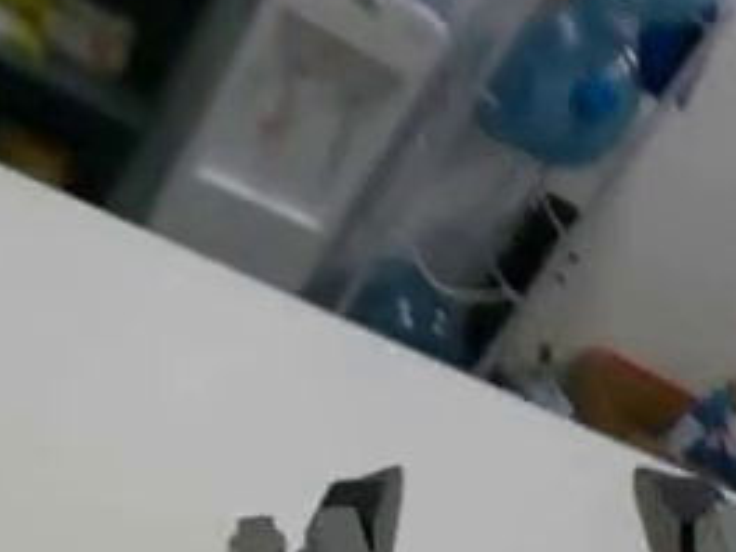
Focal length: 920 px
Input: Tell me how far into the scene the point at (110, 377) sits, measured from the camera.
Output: 463 millimeters
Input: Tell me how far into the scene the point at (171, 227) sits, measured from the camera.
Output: 1650 millimeters
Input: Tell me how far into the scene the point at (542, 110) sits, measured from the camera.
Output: 1538 millimeters
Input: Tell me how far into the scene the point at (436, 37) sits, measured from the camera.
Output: 1542 millimeters
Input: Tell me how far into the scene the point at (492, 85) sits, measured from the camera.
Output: 1661 millimeters
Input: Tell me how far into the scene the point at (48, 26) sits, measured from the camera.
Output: 1703 millimeters
